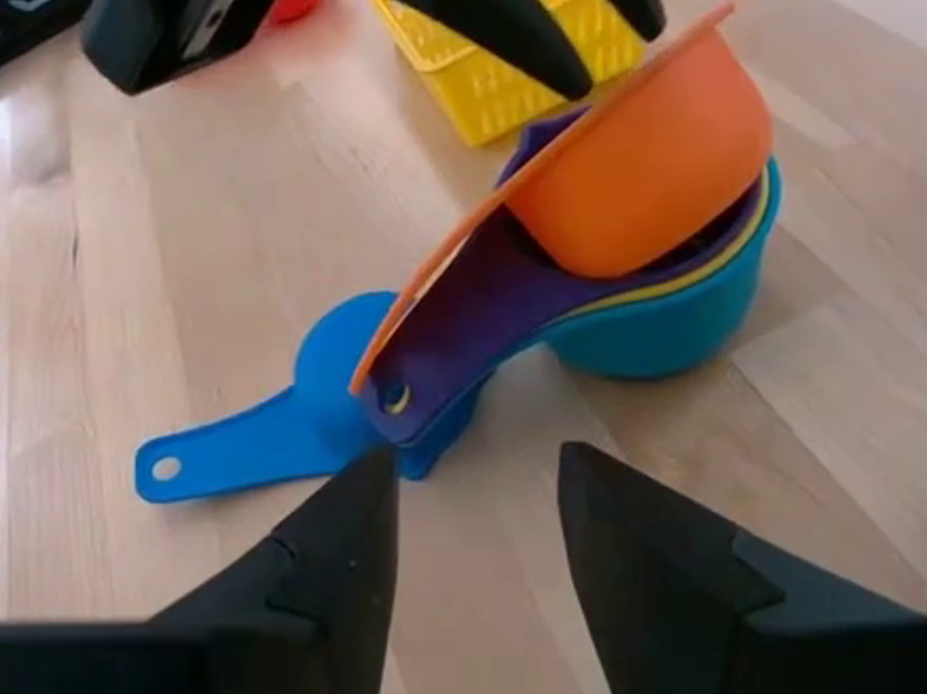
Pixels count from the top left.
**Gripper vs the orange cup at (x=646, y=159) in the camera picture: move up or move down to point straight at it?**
Up

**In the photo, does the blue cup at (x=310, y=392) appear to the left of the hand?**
Yes

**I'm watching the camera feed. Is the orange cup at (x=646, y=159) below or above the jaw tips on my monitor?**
Above

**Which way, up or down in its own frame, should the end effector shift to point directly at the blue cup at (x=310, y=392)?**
Down

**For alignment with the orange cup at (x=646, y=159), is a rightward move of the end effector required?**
Yes

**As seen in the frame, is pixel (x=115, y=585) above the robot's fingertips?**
No

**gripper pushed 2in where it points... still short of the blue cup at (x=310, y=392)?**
Yes

